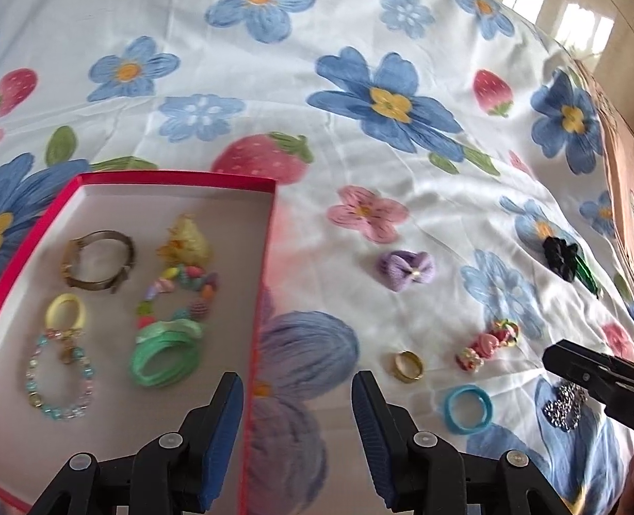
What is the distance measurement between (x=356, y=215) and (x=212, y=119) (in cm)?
23.8

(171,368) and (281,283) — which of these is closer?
(171,368)

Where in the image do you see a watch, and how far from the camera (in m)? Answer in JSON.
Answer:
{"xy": [98, 261], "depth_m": 0.215}

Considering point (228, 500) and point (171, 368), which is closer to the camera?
point (228, 500)

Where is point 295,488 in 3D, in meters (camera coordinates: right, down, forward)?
(-0.009, 0.119, 0.133)

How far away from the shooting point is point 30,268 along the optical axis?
19.0 cm

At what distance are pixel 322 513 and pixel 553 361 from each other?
0.18m

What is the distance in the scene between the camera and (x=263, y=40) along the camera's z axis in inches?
16.52

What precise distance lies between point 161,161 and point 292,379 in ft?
0.95

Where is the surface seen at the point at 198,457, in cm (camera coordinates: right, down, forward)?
(-2.9, 4.9, 6.3)

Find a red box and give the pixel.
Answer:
(8, 287)

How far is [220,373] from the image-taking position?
0.578 feet

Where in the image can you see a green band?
[165,355]

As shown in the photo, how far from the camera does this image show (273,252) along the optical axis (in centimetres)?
25.5

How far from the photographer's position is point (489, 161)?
0.50 m

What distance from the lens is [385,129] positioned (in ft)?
1.51

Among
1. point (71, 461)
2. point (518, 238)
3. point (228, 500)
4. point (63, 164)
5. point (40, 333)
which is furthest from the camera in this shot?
point (518, 238)

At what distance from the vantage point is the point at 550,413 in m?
0.19

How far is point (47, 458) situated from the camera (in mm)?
108

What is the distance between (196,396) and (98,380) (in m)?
0.07
